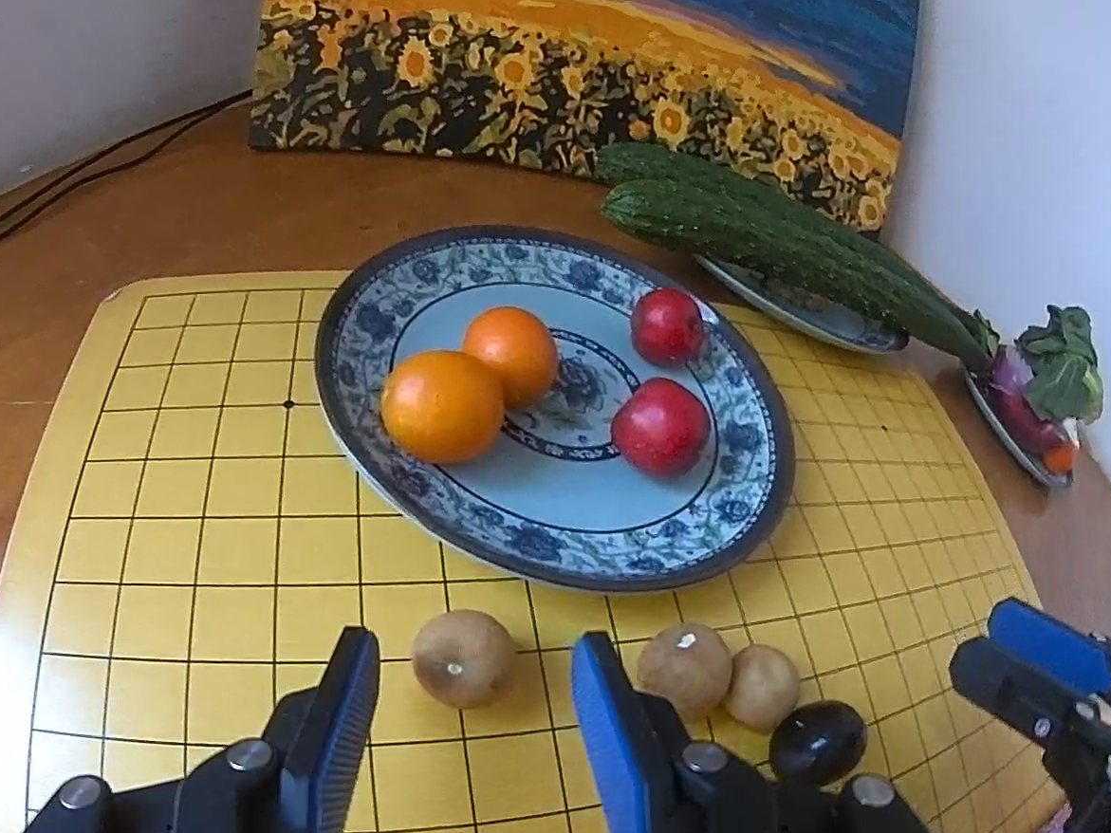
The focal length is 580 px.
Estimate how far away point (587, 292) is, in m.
0.241
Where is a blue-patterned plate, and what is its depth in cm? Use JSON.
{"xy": [550, 504], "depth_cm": 17.4}
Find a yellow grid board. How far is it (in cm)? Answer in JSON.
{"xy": [197, 543], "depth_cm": 15.3}
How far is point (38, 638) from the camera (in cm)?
12.6
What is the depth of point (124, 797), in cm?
6.7
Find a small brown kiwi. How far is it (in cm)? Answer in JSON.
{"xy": [460, 654], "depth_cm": 12.6}
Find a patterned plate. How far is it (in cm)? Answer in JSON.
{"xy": [829, 316], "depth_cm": 29.0}
